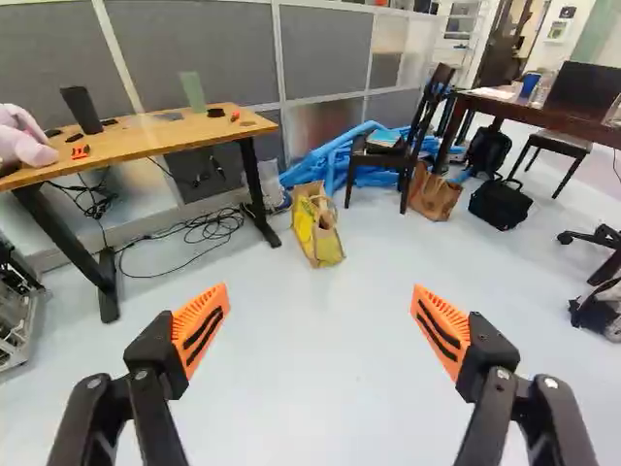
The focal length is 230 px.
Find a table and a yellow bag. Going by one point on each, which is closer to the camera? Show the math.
Table: pixel (194, 127), depth ≈ 101.3 cm
Yellow bag: pixel (315, 232), depth ≈ 120.8 cm
Compare the depths: 101.3 < 120.8
Closer: table
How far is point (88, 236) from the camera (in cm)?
138.1
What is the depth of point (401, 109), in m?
2.433
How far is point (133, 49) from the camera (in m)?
1.109
